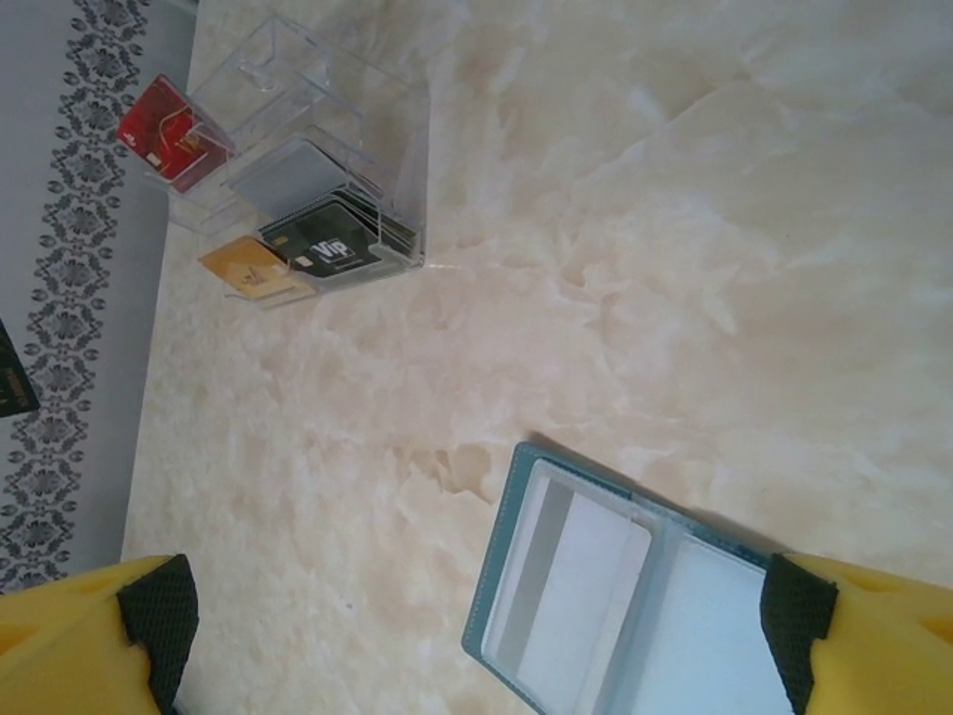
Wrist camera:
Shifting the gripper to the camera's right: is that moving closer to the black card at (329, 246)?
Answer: No.
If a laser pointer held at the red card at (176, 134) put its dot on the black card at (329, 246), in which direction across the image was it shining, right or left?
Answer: Right.
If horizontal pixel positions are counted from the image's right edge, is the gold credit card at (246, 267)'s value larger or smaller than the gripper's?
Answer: Larger.
